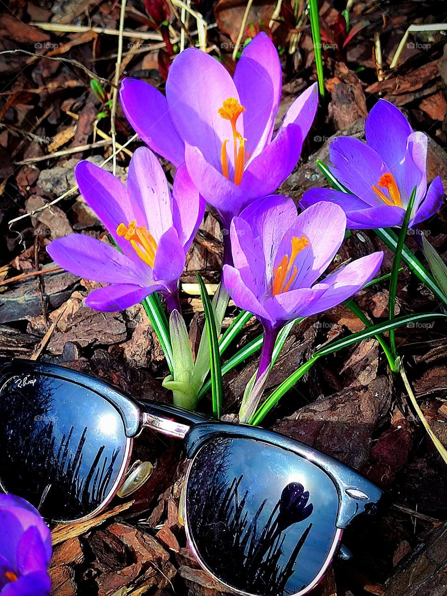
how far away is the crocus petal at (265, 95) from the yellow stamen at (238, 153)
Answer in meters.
It's about 0.020 metres.
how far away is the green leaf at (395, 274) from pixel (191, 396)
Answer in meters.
It's about 0.077 metres.
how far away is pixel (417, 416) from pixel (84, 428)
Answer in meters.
It's about 0.111 metres.
